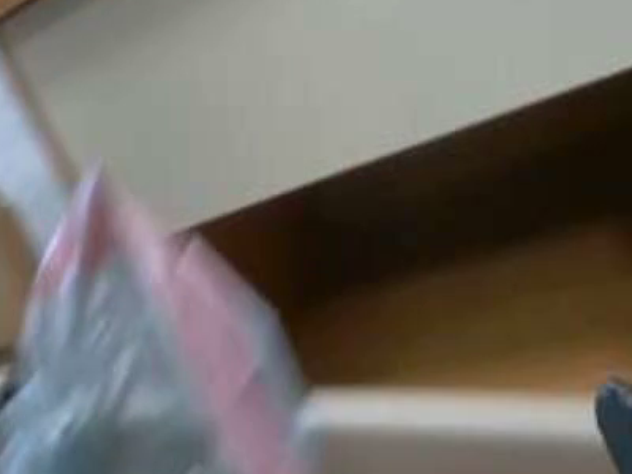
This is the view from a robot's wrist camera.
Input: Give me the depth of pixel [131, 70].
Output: 491 millimetres
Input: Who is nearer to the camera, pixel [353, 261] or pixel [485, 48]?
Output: pixel [485, 48]
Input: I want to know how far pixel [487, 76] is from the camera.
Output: 455 millimetres
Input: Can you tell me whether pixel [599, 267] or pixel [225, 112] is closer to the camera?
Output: pixel [225, 112]
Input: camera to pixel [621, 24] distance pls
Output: 425 millimetres
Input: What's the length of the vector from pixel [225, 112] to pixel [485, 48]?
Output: 160 millimetres
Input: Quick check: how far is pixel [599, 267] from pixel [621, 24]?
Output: 267 millimetres
